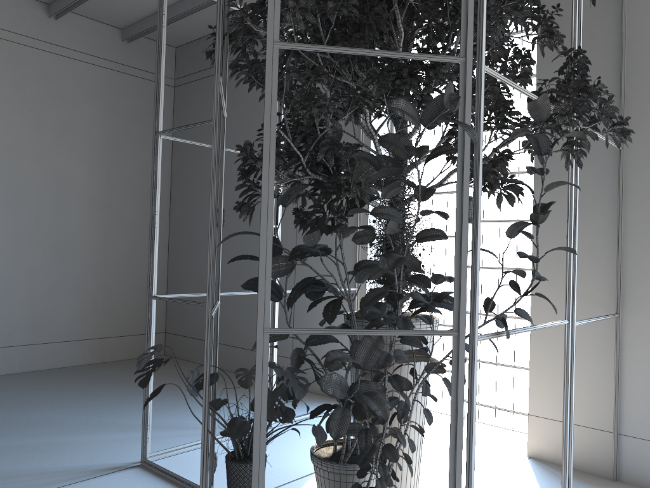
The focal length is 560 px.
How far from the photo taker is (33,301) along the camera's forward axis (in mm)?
6577

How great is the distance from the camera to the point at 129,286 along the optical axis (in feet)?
24.5

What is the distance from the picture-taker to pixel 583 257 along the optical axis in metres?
4.00

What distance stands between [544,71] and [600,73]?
0.41m

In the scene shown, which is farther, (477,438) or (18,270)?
(18,270)

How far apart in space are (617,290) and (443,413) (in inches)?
84.7

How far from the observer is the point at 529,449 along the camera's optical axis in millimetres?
4210

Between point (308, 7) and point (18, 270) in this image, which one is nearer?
point (308, 7)

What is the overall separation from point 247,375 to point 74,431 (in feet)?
6.38

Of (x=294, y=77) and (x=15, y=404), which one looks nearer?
(x=294, y=77)

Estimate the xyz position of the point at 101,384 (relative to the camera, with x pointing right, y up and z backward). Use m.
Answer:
(-2.41, -1.51, -6.06)

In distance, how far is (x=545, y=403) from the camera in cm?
414

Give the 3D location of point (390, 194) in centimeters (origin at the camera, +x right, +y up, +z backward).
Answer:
(31, 23, -264)

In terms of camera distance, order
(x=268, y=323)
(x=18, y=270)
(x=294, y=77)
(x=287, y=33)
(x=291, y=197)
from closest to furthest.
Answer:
(x=268, y=323) < (x=294, y=77) < (x=291, y=197) < (x=287, y=33) < (x=18, y=270)

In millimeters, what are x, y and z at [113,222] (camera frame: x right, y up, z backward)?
(-2743, 284, -7293)

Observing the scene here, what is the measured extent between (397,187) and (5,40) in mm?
5792

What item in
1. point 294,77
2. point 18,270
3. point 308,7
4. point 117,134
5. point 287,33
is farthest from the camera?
point 117,134

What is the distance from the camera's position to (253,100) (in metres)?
6.79

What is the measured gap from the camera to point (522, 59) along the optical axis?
152 inches

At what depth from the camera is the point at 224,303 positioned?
7022 mm

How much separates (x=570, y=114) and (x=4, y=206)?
599cm

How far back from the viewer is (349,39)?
2739 mm

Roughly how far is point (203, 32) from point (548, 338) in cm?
574
